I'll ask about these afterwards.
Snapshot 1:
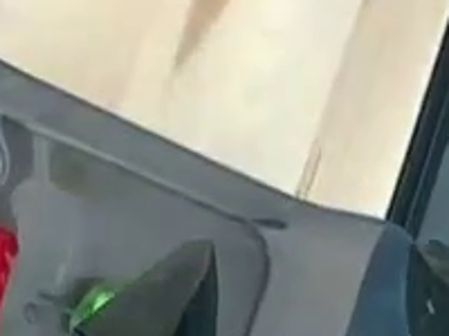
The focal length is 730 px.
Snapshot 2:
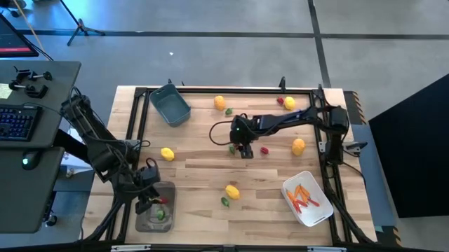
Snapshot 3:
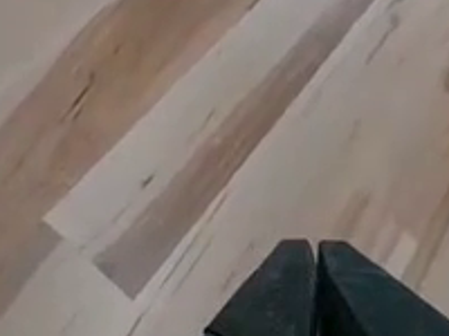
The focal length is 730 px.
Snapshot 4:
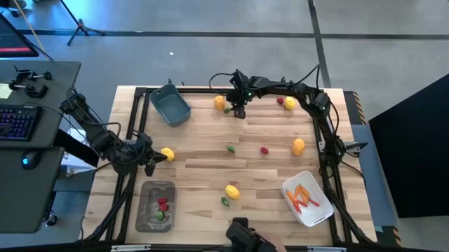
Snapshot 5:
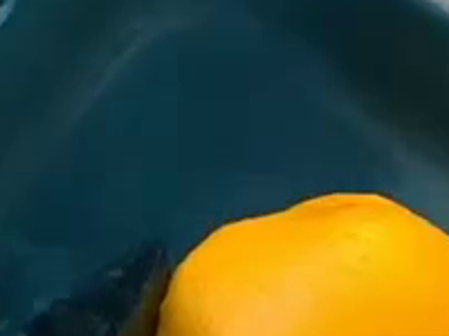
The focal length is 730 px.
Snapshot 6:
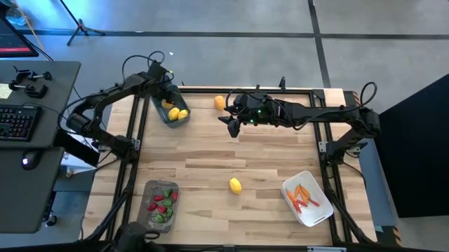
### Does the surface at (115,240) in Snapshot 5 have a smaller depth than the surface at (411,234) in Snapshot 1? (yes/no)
Yes

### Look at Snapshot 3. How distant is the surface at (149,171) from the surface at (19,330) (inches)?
3.1 inches

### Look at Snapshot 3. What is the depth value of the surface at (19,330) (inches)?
9.7 inches

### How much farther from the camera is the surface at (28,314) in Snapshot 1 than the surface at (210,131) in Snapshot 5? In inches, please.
3.2 inches

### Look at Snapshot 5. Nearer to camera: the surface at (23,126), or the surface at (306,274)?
The surface at (306,274)

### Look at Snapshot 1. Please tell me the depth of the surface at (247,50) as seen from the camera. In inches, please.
11.9 inches

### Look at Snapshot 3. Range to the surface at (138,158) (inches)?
11.4 inches

